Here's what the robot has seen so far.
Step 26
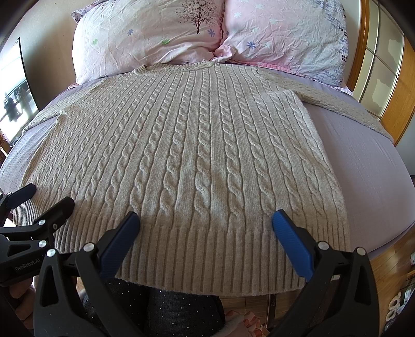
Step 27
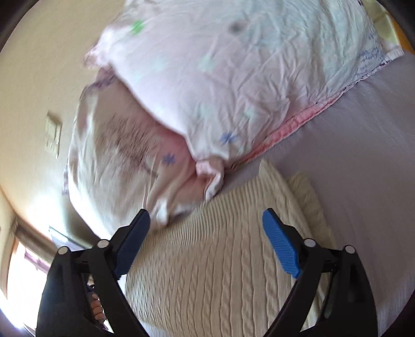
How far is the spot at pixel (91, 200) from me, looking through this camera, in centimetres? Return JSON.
{"result_cm": 30.2}
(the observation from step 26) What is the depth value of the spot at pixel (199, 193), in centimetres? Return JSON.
{"result_cm": 13.1}
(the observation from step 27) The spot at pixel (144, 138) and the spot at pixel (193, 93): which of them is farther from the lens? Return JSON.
{"result": "spot at pixel (144, 138)"}
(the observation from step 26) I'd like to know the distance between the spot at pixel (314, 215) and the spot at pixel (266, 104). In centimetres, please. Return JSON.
{"result_cm": 17.9}
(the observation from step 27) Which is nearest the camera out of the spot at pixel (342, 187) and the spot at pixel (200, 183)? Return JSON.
{"result": "spot at pixel (342, 187)"}
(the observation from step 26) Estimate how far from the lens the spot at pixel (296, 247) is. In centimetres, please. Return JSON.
{"result_cm": 7.4}
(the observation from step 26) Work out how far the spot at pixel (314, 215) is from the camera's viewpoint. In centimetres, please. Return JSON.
{"result_cm": 11.4}
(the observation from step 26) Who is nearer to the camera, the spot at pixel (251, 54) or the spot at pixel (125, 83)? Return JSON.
{"result": "spot at pixel (125, 83)"}
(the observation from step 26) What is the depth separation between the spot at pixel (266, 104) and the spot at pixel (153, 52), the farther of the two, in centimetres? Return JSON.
{"result_cm": 11.2}
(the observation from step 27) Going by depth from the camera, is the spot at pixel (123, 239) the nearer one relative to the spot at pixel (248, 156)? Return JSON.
{"result": true}
